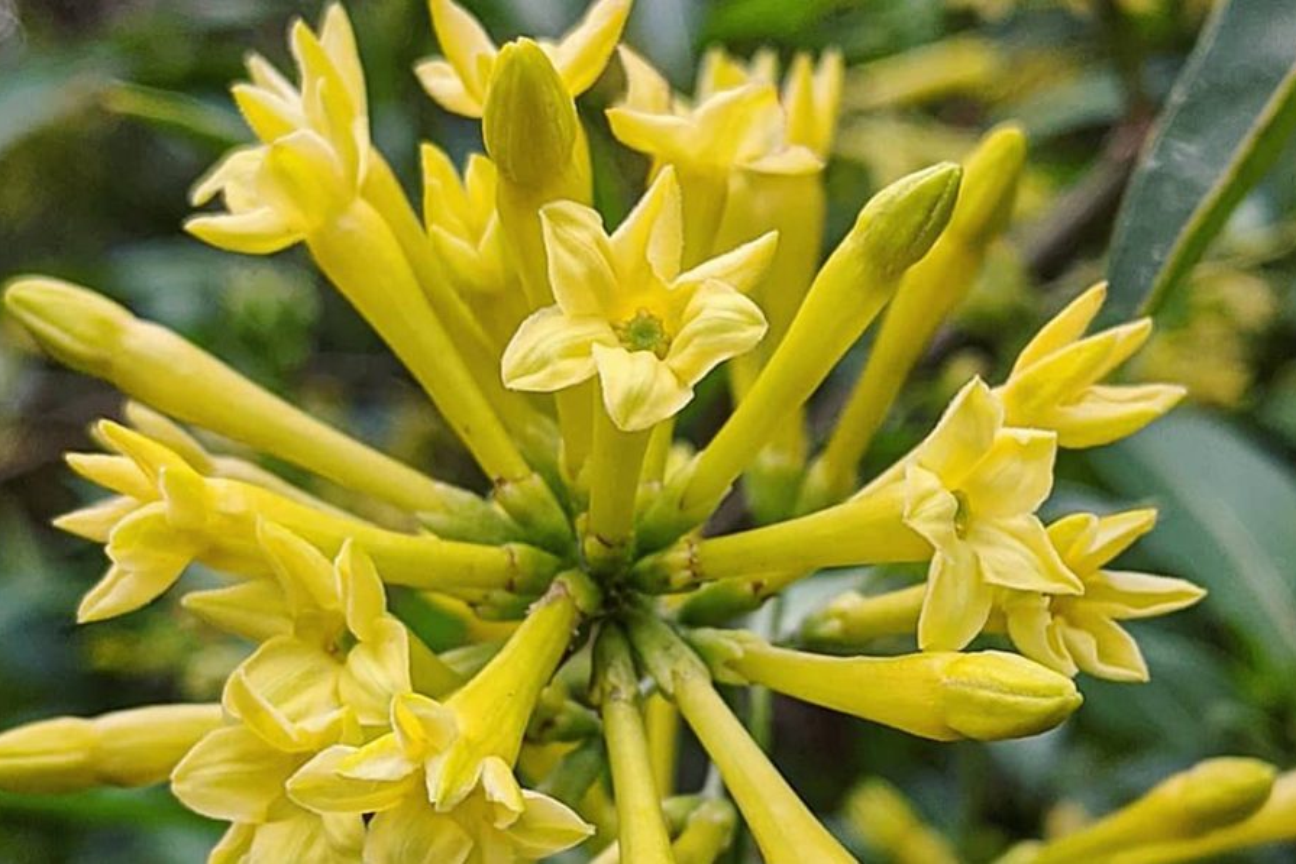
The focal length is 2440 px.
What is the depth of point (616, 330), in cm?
10.0
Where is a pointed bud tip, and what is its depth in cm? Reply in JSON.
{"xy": [529, 115], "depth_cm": 10.0}
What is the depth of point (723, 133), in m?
0.11
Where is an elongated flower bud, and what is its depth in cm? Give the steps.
Pixel: (907, 686)
Edge pixels: (701, 651), (1075, 706)
Apparent size = sqrt((1075 - 701)^2 + (706 - 651)^2) = 378 px
Physical size: about 1.5 cm
Distance = focal length * physical size / apparent size = 2440 * 1.5 / 378 = 9.7 cm
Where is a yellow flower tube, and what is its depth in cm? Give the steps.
Pixel: (217, 397)
Edge pixels: (5, 291), (498, 527)
Apparent size = sqrt((498 - 5)^2 + (527 - 291)^2) = 547 px
Physical size: about 2.5 cm
Distance = focal length * physical size / apparent size = 2440 * 2.5 / 547 = 11.2 cm
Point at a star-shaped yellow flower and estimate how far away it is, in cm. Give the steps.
Pixel: (636, 310)
Edge pixels: (503, 361), (769, 259)
Apparent size = sqrt((769 - 503)^2 + (361 - 259)^2) = 285 px
Physical size: about 1.1 cm
Distance = focal length * physical size / apparent size = 2440 * 1.1 / 285 = 9.4 cm
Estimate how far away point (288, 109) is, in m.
0.11
